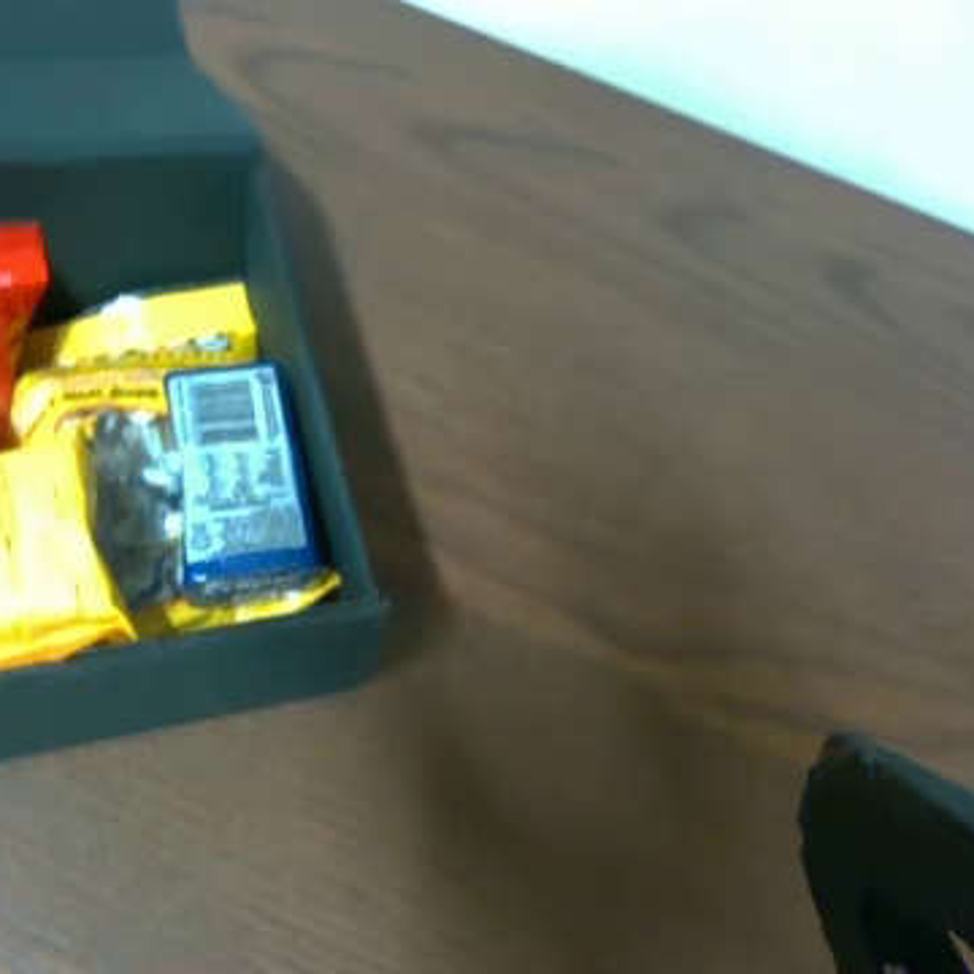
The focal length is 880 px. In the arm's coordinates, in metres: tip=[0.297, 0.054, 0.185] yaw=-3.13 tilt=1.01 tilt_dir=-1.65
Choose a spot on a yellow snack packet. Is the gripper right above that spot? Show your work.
Yellow snack packet: at (171, 328)
Where the gripper would land: (270, 956)
Offset right in the picture ≈ -0.056 m
Offset up in the picture ≈ 0.214 m
Picture right, in the arm's axes = (cos(yaw), sin(yaw)) = (cos(-3.13), sin(-3.13)) = (-1.000, -0.012)
Picture up, in the arm's axes = (-sin(yaw), cos(yaw)) = (0.012, -1.000)
Move = offset right × picture right + offset up × picture up = -0.056 × (-1.000, -0.012) + 0.214 × (0.012, -1.000) = (0.059, -0.213) m
Target = tip + move = (0.297, 0.054) + (0.059, -0.213) = (0.356, -0.159) m
Distance to move = √(0.059² + (-0.213)²) = 0.221 m
Lined up (within 0.02 m)? 0.221 ≥ 0.02, so no
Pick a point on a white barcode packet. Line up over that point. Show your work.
White barcode packet: at (250, 553)
Where the gripper would land: (270, 956)
Offset right in the picture ≈ -0.017 m
Offset up in the picture ≈ 0.096 m
Picture right, in the arm's axes = (cos(yaw), sin(yaw)) = (cos(-3.13), sin(-3.13)) = (-1.000, -0.012)
Picture up, in the arm's axes = (-sin(yaw), cos(yaw)) = (0.012, -1.000)
Move = offset right × picture right + offset up × picture up = -0.017 × (-1.000, -0.012) + 0.096 × (0.012, -1.000) = (0.018, -0.096) m
Target = tip + move = (0.297, 0.054) + (0.018, -0.096) = (0.315, -0.042) m
Distance to move = √(0.018² + (-0.096)²) = 0.098 m
Lined up before the move (within 0.02 m)? 0.098 ≥ 0.02, so no
